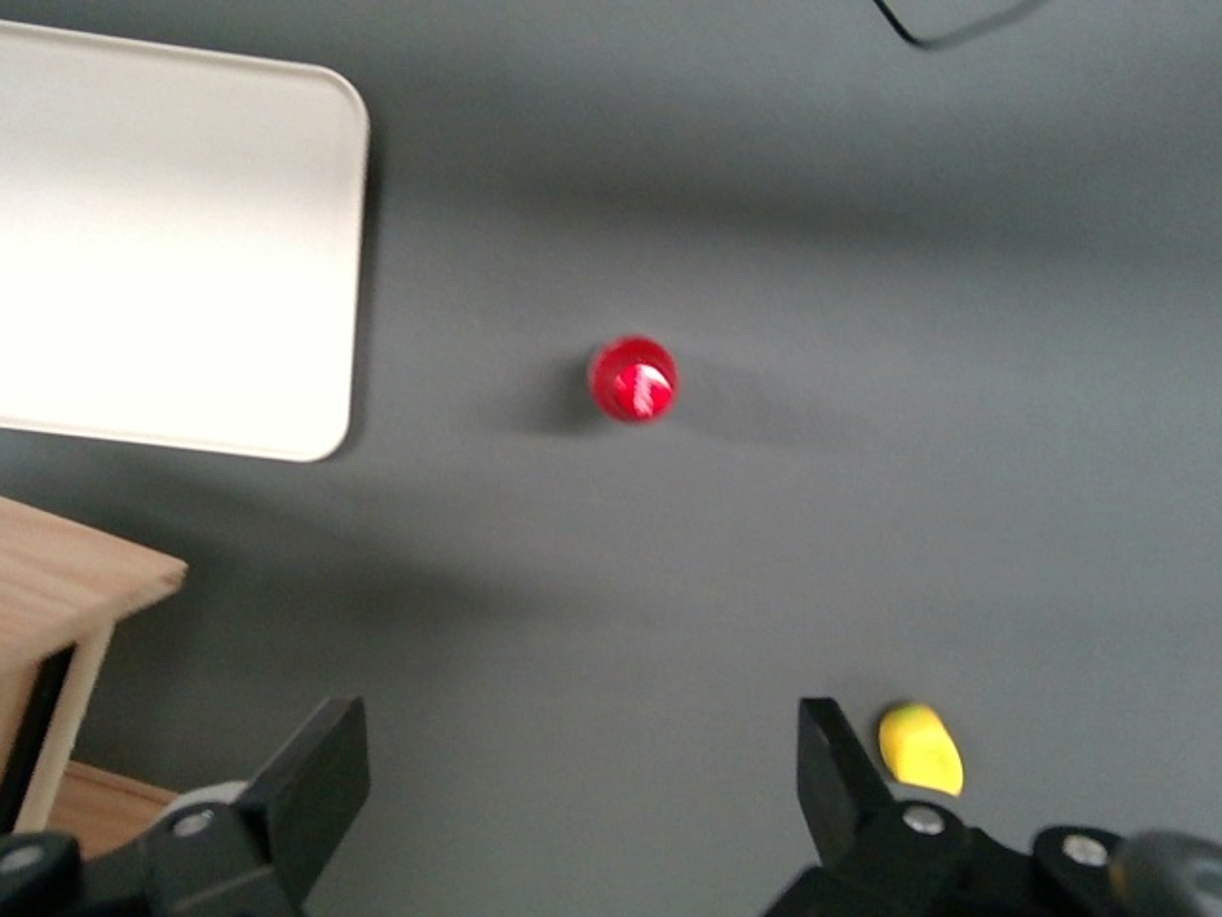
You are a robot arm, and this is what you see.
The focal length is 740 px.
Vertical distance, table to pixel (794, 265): 0.0cm.
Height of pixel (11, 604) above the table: 25.1cm.
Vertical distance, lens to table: 55.1cm.
